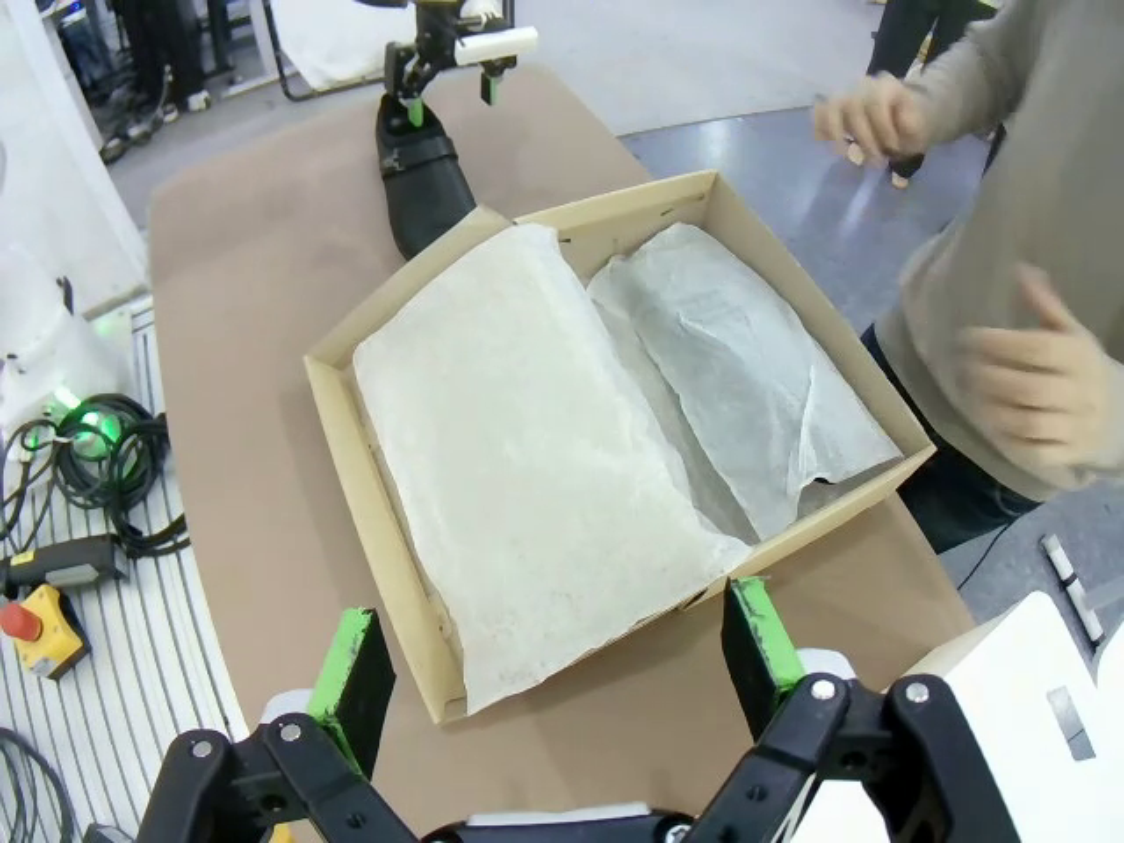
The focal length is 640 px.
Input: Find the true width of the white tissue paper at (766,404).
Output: 124 mm
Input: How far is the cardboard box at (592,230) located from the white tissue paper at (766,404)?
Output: 222 mm
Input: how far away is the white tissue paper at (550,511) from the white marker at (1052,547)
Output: 1580 mm
